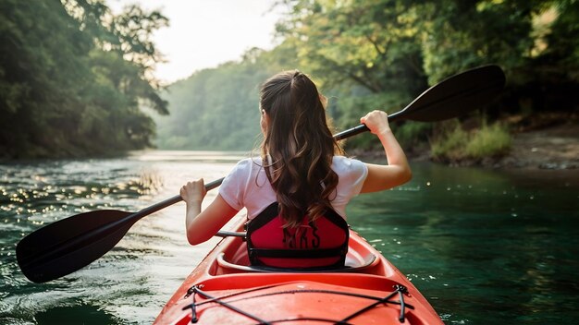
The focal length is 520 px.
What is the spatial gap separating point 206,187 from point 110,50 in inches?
1373

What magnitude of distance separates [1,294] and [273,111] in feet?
8.14

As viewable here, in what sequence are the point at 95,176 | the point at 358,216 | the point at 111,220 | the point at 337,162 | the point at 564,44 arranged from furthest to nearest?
1. the point at 564,44
2. the point at 95,176
3. the point at 358,216
4. the point at 111,220
5. the point at 337,162

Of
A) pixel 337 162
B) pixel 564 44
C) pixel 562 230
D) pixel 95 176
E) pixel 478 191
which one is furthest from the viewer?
pixel 564 44

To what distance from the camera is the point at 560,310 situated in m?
2.94

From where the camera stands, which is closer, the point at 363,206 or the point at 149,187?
the point at 363,206

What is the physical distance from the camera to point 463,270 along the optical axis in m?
3.85

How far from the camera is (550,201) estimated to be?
7070 mm

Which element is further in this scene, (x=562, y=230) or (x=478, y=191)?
(x=478, y=191)

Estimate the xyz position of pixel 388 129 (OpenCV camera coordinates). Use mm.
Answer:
(432, -143, 2254)

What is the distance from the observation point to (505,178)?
10312mm

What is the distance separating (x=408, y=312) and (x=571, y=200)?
6.40 meters

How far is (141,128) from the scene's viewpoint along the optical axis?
36.4 meters

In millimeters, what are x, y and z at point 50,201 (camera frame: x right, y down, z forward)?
(-3478, 572, 7547)

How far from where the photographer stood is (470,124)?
18297 millimetres

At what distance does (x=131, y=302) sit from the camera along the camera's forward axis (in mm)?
3205

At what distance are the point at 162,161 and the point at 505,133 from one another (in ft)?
47.2

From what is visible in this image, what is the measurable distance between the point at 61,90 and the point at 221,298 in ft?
67.4

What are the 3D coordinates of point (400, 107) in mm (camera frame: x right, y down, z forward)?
(4055, -2002, 18875)

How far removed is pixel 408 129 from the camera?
60.8 feet

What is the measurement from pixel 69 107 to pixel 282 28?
1055 centimetres

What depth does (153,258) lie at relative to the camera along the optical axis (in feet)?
14.4

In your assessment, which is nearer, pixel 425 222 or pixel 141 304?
pixel 141 304
